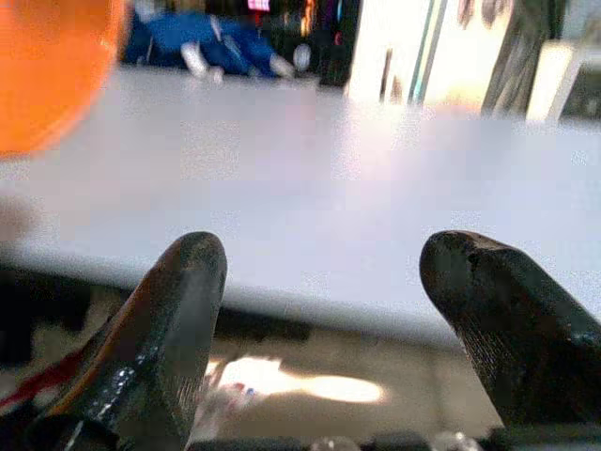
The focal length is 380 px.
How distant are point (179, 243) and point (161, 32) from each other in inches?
38.27

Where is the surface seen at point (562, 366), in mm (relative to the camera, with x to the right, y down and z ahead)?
(42, 23, 61)

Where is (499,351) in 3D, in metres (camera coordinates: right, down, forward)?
(0.039, 0.026, 0.076)

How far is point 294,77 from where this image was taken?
0.984 metres

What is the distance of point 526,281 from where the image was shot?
70 millimetres

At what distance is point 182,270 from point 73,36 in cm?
20.3

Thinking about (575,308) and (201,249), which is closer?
(575,308)

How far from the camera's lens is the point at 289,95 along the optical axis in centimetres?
74.3

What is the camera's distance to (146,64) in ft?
3.095

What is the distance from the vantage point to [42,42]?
0.213m

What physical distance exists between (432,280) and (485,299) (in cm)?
2.2

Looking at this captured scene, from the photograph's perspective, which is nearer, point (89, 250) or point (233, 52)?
point (89, 250)

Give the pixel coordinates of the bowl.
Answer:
(47, 66)

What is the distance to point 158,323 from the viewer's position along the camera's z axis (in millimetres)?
63

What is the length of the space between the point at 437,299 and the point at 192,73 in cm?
94.6

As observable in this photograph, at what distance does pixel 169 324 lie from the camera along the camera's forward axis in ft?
0.209

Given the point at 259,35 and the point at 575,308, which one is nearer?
the point at 575,308

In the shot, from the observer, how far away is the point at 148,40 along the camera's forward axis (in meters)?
0.911
